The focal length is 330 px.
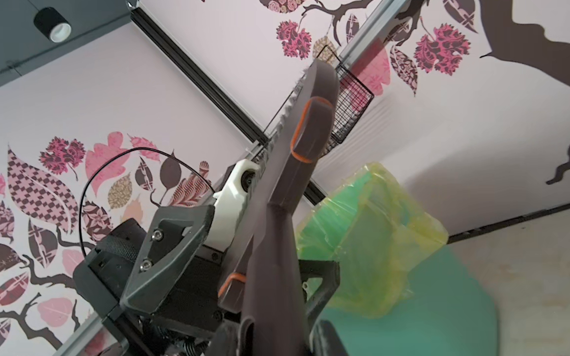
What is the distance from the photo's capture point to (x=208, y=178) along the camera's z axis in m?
0.842

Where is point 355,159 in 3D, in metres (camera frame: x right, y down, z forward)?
(0.166, -0.044, 0.810)

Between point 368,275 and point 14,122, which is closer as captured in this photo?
point 368,275

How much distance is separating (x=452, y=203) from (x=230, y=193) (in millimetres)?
586

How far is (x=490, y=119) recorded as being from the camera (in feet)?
1.903

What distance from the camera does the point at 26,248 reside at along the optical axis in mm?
634

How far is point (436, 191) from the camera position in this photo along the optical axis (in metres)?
0.728

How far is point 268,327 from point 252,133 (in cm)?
82.6

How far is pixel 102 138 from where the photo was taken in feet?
2.494

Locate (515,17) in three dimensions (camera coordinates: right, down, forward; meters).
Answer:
(0.331, -0.218, 0.475)

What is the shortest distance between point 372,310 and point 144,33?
86.9cm

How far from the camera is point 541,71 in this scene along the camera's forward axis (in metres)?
0.500

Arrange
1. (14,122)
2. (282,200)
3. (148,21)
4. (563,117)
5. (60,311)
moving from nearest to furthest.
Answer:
(282,200) < (563,117) < (60,311) < (14,122) < (148,21)

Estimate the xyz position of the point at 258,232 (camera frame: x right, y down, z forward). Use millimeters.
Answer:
(-12, 20, 138)

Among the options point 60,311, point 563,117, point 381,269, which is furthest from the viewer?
point 60,311

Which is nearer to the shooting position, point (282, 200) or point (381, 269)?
point (282, 200)

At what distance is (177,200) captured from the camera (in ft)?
2.599

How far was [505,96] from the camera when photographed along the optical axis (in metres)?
0.546

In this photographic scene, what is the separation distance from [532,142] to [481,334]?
0.306 meters

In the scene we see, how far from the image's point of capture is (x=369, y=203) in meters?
0.442

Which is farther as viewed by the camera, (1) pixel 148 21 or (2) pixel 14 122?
(1) pixel 148 21

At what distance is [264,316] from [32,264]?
0.730m

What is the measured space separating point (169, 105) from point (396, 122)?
567mm
